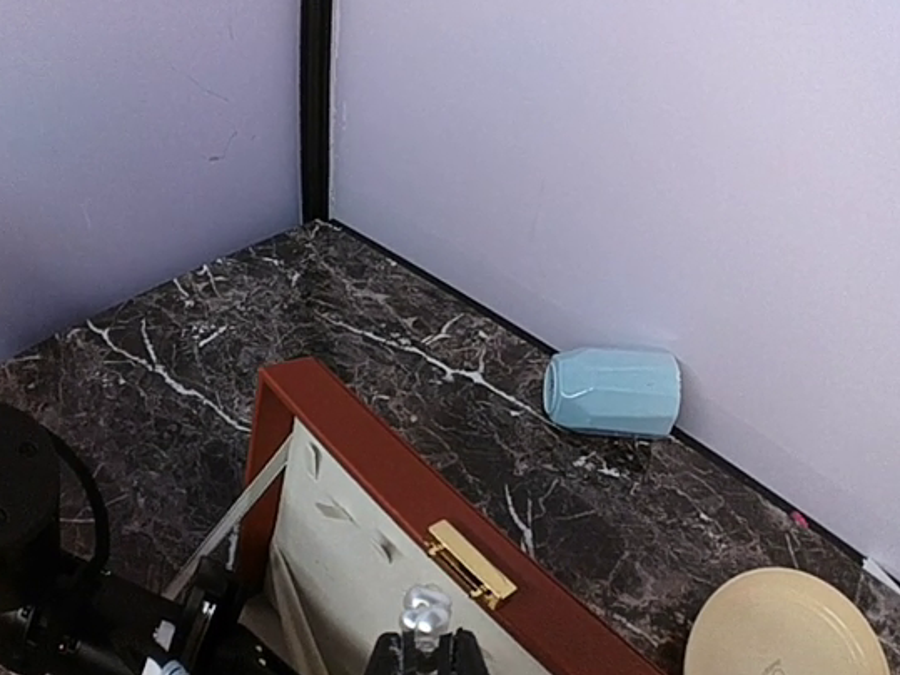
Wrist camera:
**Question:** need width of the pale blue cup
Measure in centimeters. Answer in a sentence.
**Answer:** The real width of the pale blue cup is roughly 7.3 cm.

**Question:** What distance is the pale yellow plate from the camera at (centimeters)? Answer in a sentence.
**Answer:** Along the camera's viewing axis, the pale yellow plate is 34.2 cm out.

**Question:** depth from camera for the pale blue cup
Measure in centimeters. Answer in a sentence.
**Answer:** Along the camera's viewing axis, the pale blue cup is 46.9 cm out.

